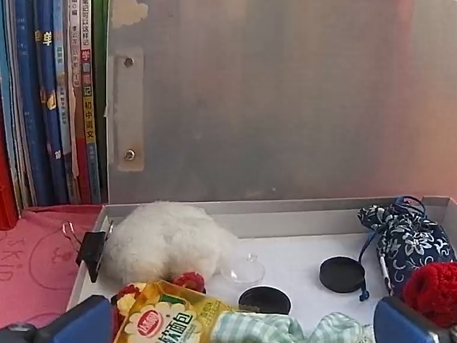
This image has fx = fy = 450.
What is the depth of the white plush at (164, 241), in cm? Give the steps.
Actual span ≈ 9.2 cm
Endpoints: (104, 246), (235, 236)
Apparent span = √((235 - 104)² + (246 - 236)²) = 131 px
Depth = focal length · actual span / apparent span = 450 · 9.2 / 131 = 31.6 cm
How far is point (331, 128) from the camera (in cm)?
38.1
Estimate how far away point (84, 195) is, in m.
0.390
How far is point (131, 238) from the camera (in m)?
0.296
